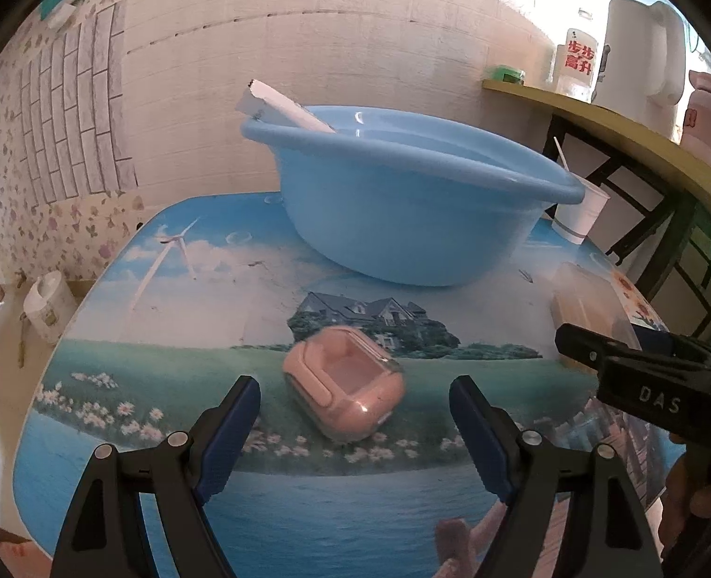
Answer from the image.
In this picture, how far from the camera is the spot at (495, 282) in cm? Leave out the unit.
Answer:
20.7
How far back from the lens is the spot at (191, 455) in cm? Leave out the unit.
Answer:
6.1
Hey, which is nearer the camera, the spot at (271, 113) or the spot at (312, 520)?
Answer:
spot at (312, 520)
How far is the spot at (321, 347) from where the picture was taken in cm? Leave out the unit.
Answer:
11.3
